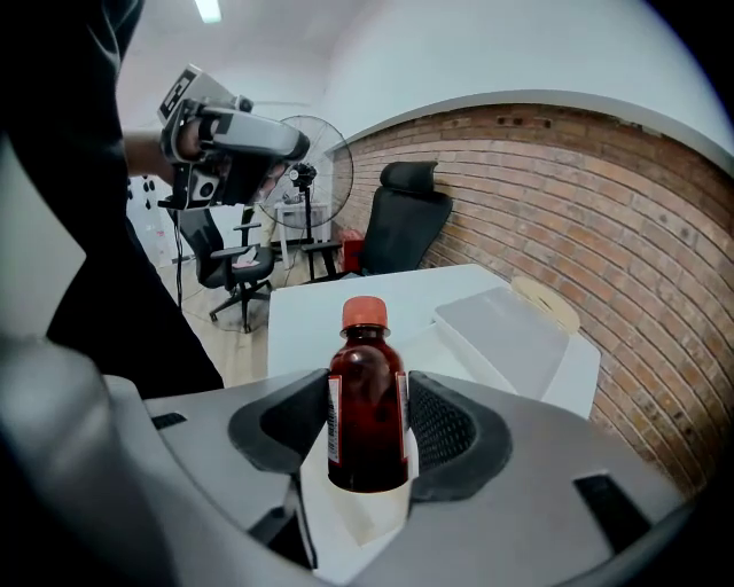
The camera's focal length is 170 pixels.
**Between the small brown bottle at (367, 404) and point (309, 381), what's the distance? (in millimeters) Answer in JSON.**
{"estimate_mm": 39}

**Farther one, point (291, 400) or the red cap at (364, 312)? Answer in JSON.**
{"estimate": "red cap at (364, 312)"}

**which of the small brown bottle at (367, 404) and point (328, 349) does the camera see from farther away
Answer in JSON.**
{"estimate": "point (328, 349)"}

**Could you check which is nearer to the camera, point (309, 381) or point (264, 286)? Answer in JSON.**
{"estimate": "point (309, 381)"}

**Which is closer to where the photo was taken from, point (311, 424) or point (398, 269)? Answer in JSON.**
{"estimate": "point (311, 424)"}

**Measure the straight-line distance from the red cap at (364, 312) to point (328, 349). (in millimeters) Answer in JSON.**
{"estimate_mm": 209}

